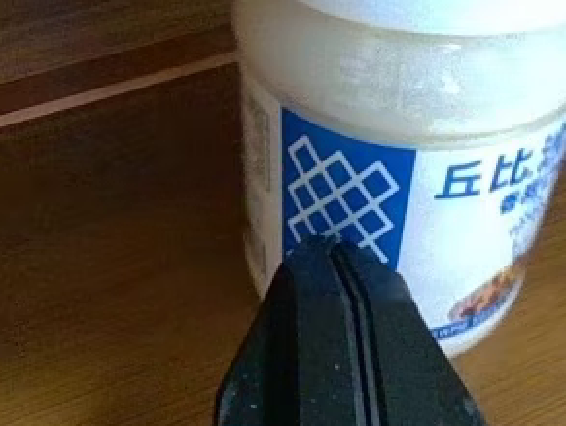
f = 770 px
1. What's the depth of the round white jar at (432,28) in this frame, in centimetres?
10.2 cm
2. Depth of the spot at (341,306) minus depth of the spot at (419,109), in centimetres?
-2.2 cm
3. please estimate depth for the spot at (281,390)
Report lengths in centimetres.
8.1 cm
